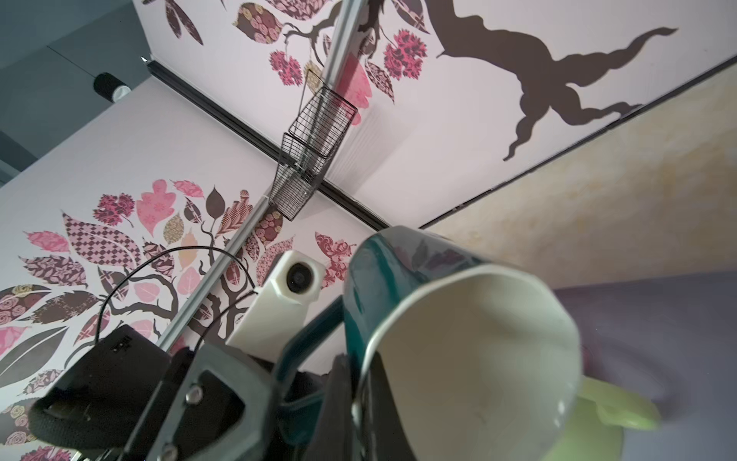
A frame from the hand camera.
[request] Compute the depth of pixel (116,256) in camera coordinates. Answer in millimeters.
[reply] Approx. 656 mm
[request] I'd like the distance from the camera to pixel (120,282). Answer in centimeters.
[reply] Approx. 62.0 cm
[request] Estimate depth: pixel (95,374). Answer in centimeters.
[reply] Approx. 16.9 cm
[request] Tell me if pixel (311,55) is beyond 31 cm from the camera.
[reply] Yes
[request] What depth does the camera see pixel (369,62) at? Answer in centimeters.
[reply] Approx. 53.2 cm
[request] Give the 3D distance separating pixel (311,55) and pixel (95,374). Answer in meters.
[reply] Approx. 0.574 m
